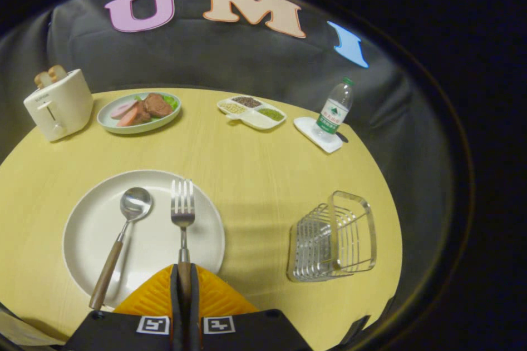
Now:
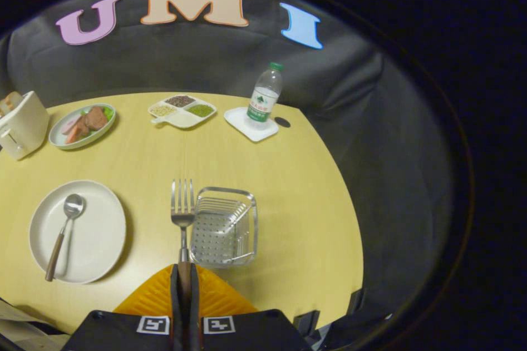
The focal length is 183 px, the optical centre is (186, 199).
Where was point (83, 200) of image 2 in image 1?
[151, 197]
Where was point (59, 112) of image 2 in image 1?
[105, 98]
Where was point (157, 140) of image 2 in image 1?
[231, 137]
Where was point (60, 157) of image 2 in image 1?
[111, 143]
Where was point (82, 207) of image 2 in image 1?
[149, 206]
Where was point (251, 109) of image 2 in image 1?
[323, 120]
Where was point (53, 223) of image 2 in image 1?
[104, 222]
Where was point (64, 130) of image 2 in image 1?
[114, 114]
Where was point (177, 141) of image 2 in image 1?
[253, 141]
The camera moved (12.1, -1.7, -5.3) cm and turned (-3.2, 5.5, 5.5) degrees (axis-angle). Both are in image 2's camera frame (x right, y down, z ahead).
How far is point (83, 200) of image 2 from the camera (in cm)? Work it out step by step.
Same point in image 1: (151, 197)
Lens distortion: too large to triangulate
Depth ≈ 32.5 cm
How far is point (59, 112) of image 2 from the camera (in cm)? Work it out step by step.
Same point in image 1: (105, 98)
Lens distortion: too large to triangulate
Depth ≈ 51.5 cm
